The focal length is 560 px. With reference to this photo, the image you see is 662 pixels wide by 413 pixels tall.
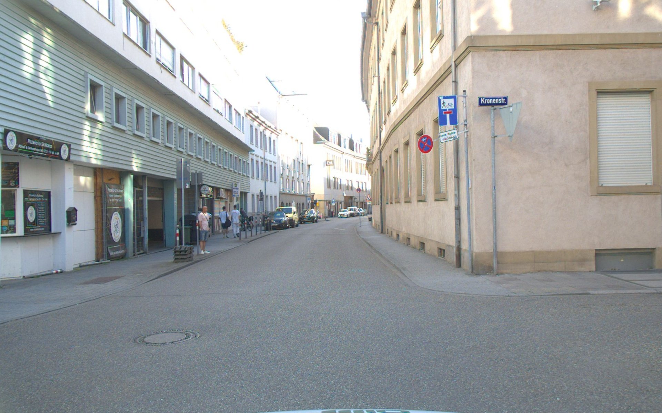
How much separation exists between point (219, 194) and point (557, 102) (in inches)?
1065

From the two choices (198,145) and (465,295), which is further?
(198,145)

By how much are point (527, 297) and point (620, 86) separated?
5975mm

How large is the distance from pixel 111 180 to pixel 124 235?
6.50ft

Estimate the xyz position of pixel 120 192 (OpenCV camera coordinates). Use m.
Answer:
(-7.60, -0.35, 19.62)

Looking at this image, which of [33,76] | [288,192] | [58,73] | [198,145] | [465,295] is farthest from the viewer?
[288,192]

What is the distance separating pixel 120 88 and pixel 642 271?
16.3 meters

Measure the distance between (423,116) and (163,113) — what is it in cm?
1164

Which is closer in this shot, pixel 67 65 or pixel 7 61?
pixel 7 61

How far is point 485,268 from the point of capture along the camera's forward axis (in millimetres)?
12205

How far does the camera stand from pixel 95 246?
1810cm

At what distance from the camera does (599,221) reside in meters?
12.3

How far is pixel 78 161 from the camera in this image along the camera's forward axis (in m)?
15.5

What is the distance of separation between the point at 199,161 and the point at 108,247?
39.4 ft

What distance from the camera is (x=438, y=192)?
53.6ft

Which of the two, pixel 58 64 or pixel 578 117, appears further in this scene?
pixel 58 64

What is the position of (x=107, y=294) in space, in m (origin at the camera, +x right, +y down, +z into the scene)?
(-4.46, 1.71, 10.86)

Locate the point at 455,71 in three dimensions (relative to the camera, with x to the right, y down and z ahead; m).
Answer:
(2.87, -3.03, 13.42)

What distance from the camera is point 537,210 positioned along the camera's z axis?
12296mm

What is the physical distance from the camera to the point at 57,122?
14.5 metres

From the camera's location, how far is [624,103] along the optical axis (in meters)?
12.5

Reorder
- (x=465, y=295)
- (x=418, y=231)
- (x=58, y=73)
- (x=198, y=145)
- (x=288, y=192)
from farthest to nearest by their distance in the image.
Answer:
(x=288, y=192)
(x=198, y=145)
(x=418, y=231)
(x=58, y=73)
(x=465, y=295)

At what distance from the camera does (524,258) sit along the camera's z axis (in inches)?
482
